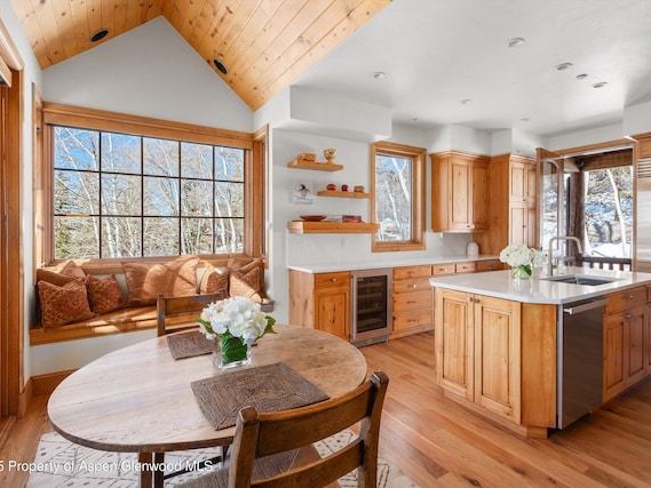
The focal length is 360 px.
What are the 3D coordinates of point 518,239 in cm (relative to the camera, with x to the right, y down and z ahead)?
(291, -7, 546)

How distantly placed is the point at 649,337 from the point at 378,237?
9.52 ft

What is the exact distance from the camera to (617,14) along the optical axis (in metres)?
2.47

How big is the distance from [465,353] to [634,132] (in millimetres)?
3743

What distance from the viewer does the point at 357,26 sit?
2.65 metres

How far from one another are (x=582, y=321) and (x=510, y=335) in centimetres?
45

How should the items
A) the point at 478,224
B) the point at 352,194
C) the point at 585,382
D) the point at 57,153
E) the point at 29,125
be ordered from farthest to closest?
the point at 478,224
the point at 352,194
the point at 57,153
the point at 29,125
the point at 585,382

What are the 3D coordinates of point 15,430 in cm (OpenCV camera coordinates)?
(-196, 118, 233)

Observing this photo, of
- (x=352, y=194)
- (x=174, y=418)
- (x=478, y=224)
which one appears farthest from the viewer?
(x=478, y=224)

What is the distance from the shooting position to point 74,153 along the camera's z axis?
3414mm

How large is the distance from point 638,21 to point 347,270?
2.97 m

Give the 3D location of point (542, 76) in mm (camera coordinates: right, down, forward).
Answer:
(2078, -1607, 3461)

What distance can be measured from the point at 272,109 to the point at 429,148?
8.26 feet

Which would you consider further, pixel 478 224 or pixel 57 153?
pixel 478 224

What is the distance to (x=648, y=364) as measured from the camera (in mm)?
2934

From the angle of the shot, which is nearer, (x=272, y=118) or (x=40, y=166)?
(x=40, y=166)

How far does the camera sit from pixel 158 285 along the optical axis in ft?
11.6

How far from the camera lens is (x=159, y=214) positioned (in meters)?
3.78

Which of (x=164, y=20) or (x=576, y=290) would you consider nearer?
(x=576, y=290)

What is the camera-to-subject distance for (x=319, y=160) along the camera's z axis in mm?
4239

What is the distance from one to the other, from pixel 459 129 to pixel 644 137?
2.07 metres

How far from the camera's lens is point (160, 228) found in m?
3.80

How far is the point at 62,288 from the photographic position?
2963mm
